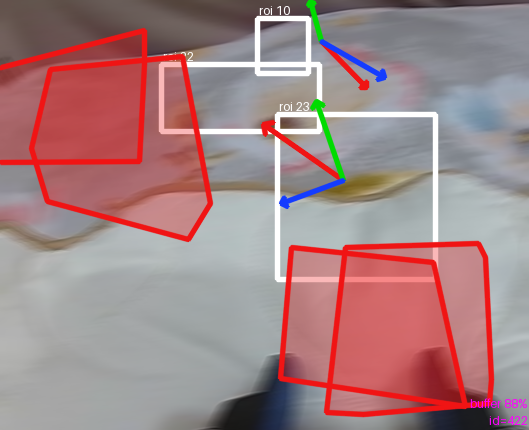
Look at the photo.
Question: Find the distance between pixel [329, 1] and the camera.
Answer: approximately 0.444 m

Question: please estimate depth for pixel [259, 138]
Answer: approximately 0.313 m

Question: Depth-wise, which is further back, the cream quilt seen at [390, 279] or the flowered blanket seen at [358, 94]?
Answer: the flowered blanket

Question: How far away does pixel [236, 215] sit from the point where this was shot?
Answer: approximately 0.169 m

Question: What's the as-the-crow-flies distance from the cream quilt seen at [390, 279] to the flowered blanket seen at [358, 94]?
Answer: approximately 0.220 m

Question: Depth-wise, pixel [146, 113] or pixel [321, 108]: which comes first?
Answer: pixel [321, 108]

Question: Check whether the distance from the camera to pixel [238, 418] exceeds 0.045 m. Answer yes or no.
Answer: yes

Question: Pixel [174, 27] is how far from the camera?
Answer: approximately 0.449 m

